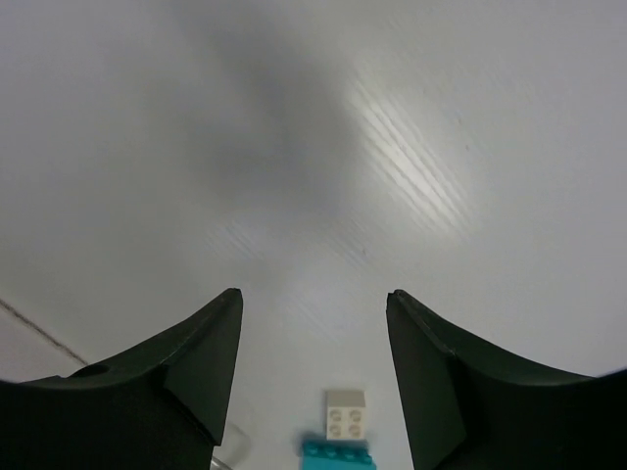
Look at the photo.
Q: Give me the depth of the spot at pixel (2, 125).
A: 25.0 centimeters
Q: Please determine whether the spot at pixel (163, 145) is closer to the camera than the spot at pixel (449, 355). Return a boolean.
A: false
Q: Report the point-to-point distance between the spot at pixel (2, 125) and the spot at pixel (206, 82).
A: 13.9 centimeters
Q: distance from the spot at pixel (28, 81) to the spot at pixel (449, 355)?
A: 29.2 centimeters
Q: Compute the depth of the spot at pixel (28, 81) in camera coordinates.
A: 24.0 centimeters
